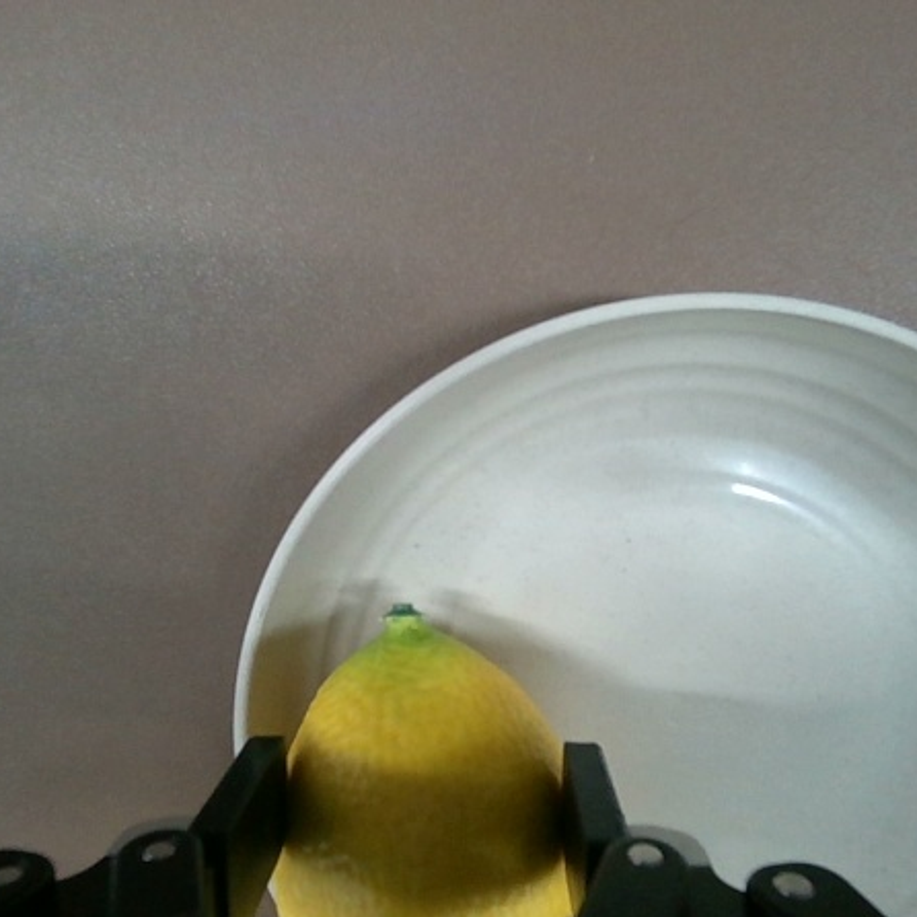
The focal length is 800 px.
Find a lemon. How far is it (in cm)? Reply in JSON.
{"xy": [418, 874], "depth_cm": 13.6}
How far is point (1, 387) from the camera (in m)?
0.188
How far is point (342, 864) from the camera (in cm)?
14.0
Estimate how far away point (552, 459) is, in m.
0.173
